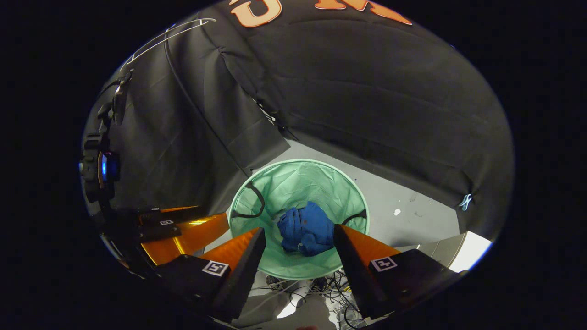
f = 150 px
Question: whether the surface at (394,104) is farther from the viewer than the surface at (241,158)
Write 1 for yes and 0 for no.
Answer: 0

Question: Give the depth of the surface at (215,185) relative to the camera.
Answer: 37.8 inches

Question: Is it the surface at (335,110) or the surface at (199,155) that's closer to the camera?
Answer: the surface at (335,110)

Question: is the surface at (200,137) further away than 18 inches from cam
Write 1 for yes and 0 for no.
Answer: 1

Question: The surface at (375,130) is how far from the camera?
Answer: 25.8 inches

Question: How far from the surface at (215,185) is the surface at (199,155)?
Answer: 10.9 inches

